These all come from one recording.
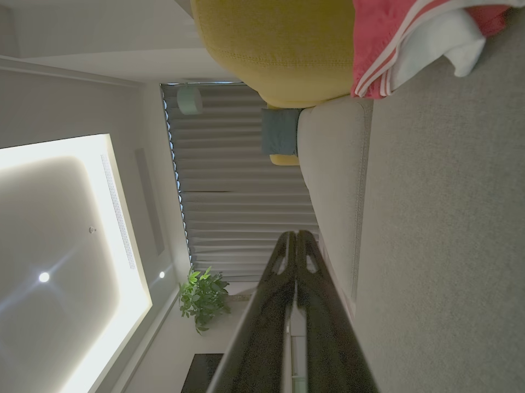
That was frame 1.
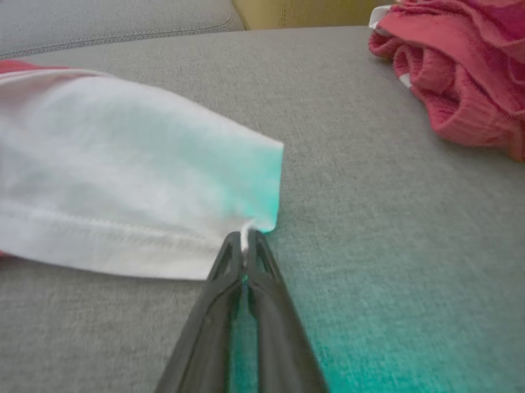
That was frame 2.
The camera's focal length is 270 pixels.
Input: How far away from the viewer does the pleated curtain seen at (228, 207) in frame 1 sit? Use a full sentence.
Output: The range from the camera to the pleated curtain seen at (228, 207) in frame 1 is 4.16m.
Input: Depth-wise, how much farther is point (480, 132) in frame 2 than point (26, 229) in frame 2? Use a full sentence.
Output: Taking point (26, 229) in frame 2 as the reference, point (480, 132) in frame 2 is farther away by 0.04m.
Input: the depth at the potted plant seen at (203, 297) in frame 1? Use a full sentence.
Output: The depth of the potted plant seen at (203, 297) in frame 1 is 3.68m.
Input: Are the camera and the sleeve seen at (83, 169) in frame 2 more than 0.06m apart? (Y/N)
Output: Y
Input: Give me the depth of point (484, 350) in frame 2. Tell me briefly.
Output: The camera is separated from point (484, 350) in frame 2 by 0.08m.
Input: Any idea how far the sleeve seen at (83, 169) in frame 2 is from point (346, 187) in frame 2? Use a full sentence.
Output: The actual distance between the sleeve seen at (83, 169) in frame 2 and point (346, 187) in frame 2 is close to 0.10m.
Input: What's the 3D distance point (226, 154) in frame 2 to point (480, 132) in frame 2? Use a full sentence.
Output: The actual distance between point (226, 154) in frame 2 and point (480, 132) in frame 2 is close to 0.11m.
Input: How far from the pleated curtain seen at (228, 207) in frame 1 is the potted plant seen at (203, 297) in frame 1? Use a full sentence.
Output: The segment joining the potted plant seen at (203, 297) in frame 1 and the pleated curtain seen at (228, 207) in frame 1 has a length of 1.33m.
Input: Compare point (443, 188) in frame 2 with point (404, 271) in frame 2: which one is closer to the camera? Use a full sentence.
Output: Of point (443, 188) in frame 2 and point (404, 271) in frame 2, the one in front from the camera's view is point (404, 271) in frame 2.
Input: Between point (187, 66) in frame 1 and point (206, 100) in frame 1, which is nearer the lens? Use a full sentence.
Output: Checking point (206, 100) in frame 1 against point (187, 66) in frame 1, the one with less depth is point (187, 66) in frame 1.
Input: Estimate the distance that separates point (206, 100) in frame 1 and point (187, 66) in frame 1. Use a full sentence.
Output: The actual distance between point (206, 100) in frame 1 and point (187, 66) in frame 1 is close to 1.38m.
